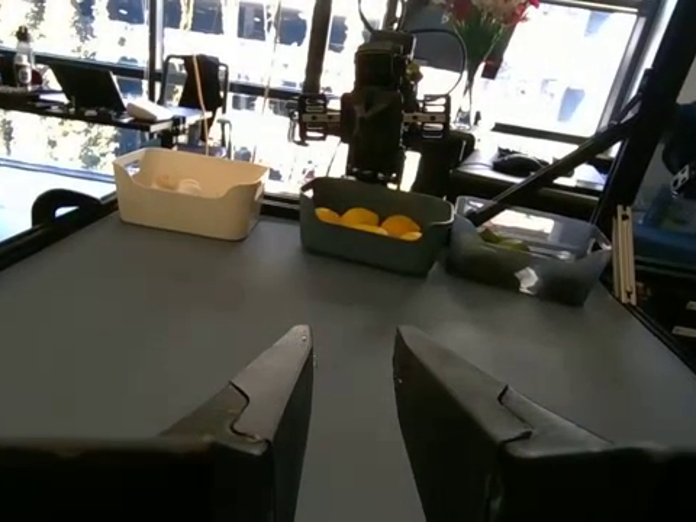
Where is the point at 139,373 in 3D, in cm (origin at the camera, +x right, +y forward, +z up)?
(-15.7, 34.2, -8.5)

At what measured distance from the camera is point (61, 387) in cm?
31.1

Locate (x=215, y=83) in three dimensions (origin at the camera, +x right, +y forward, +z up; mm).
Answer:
(-796, 2759, 1061)

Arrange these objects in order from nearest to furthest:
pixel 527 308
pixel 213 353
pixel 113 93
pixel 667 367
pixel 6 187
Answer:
pixel 213 353 < pixel 667 367 < pixel 527 308 < pixel 113 93 < pixel 6 187

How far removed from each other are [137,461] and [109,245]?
1.895ft

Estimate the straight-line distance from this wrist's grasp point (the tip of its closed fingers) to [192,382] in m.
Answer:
0.273

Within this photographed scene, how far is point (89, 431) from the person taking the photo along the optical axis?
281mm

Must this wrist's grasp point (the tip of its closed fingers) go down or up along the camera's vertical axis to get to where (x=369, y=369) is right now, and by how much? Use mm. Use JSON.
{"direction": "down", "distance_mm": 72}

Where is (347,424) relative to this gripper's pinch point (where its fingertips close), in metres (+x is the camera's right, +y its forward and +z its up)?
(-0.003, 0.225, -0.096)

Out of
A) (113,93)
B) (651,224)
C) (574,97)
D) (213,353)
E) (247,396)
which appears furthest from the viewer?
(574,97)

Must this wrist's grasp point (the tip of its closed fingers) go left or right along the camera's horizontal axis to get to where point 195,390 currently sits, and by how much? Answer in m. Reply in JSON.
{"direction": "left", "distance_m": 0.114}

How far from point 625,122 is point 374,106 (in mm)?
378

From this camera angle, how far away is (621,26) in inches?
131.02

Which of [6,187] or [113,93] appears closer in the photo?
[113,93]

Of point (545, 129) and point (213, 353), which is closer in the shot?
point (213, 353)

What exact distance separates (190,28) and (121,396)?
10.483ft

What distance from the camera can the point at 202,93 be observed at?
2.648 metres

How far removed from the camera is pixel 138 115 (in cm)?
192.5

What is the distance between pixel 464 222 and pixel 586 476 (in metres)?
0.587

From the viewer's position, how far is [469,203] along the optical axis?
2.438 ft

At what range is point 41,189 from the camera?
313.0 cm

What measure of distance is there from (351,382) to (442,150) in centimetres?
77.9

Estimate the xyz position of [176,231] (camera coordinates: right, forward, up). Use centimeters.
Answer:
(-23.2, 61.8, 4.0)

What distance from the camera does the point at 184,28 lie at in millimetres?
2950

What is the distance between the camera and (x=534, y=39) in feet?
10.978

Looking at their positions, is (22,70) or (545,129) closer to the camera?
(22,70)

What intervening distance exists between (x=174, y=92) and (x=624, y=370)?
2.984 meters
